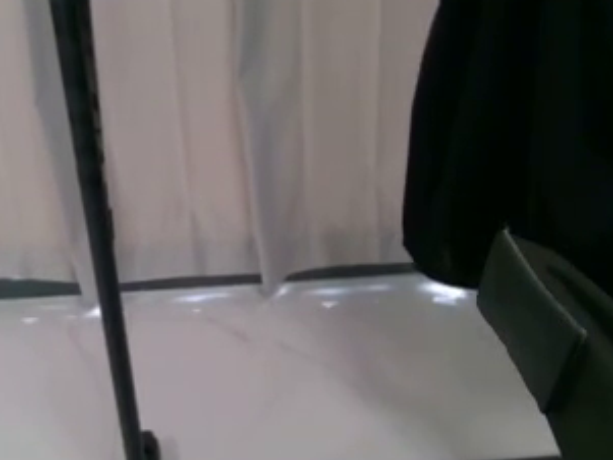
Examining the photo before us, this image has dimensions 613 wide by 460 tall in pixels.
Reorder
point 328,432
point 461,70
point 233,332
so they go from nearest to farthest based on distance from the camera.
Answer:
1. point 461,70
2. point 328,432
3. point 233,332

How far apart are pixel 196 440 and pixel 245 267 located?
516 mm

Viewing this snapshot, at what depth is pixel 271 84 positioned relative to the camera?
4.544 ft

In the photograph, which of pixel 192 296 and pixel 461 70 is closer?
pixel 461 70

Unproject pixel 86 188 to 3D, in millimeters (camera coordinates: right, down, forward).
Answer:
(-217, -42, 628)

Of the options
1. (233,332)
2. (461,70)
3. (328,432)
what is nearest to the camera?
(461,70)

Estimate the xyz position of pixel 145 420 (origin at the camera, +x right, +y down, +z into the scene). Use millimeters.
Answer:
(-275, 328, 1088)

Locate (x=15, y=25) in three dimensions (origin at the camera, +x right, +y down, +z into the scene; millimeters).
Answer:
(-548, -391, 1189)

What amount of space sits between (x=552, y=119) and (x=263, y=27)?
0.763 meters

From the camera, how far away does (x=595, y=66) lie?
67.5 centimetres

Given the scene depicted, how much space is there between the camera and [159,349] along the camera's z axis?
127.7 cm

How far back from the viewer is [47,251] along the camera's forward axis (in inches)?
55.07

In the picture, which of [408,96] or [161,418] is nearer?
[161,418]

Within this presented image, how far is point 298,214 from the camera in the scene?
1496 millimetres

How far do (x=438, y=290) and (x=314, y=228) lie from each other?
30.0 centimetres

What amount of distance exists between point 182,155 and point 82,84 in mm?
837

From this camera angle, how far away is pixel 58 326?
1310 millimetres

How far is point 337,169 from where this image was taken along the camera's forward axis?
1495 millimetres

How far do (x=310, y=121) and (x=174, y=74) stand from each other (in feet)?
1.003

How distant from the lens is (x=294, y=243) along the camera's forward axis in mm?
1499

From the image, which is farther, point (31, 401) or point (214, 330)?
point (214, 330)

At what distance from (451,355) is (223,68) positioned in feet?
2.377

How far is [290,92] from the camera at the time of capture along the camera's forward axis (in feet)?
4.627
